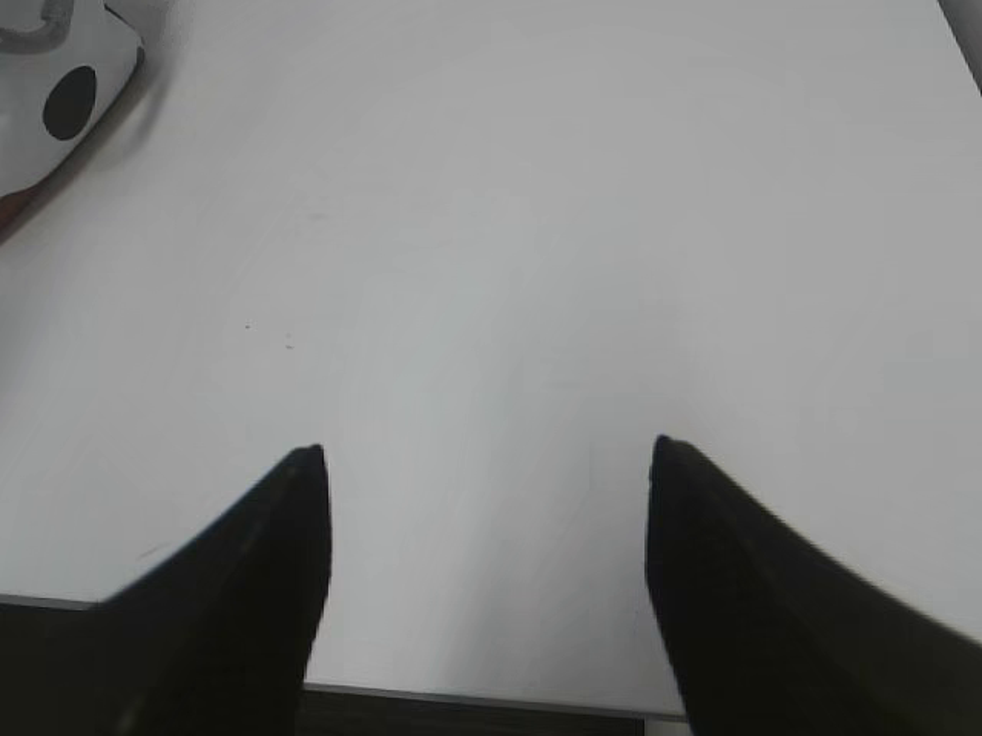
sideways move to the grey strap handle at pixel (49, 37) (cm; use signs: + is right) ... -23.2
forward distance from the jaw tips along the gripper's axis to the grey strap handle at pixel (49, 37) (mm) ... 351
